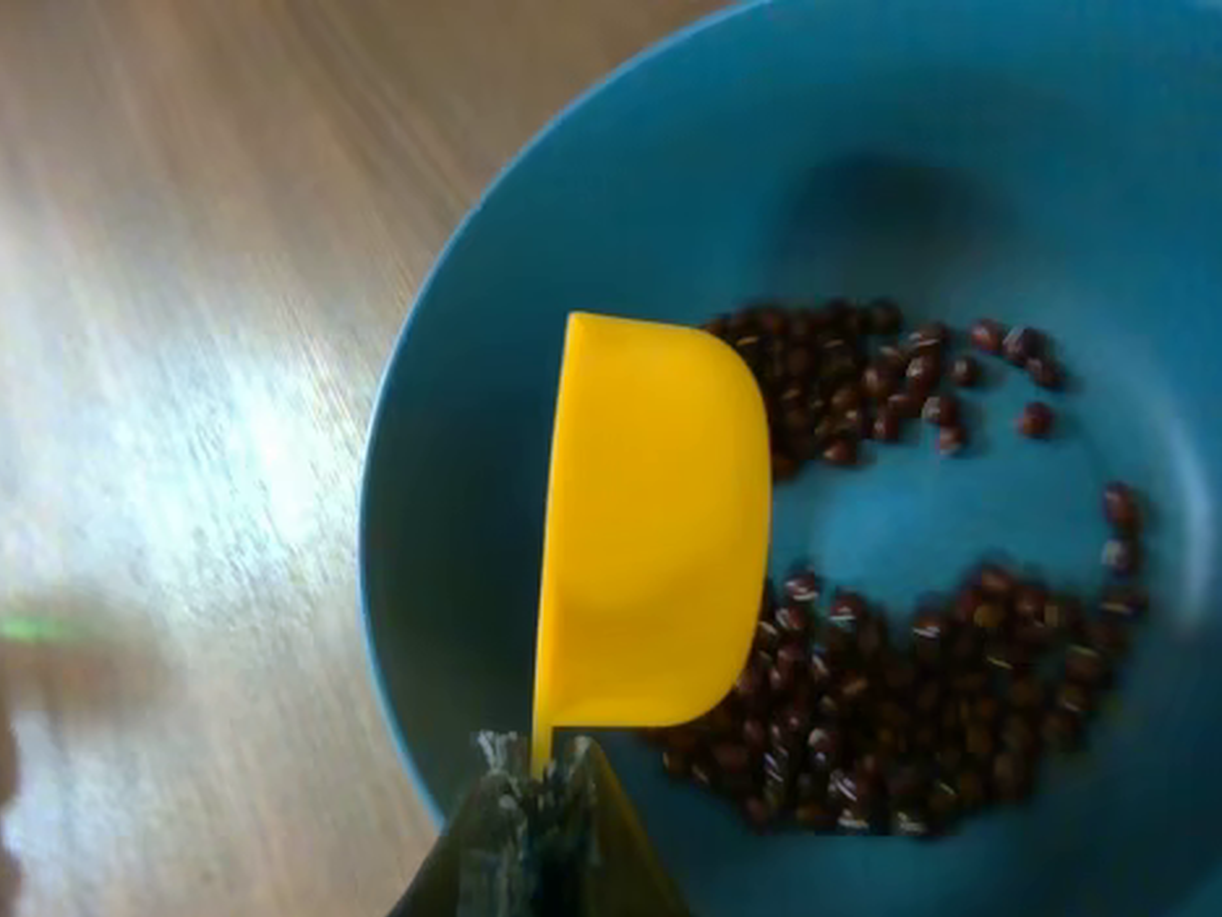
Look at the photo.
In the depth comparison of the yellow scoop and the bowl, the closer one is the yellow scoop.
Physically, the yellow scoop is about 2.1 in in length.
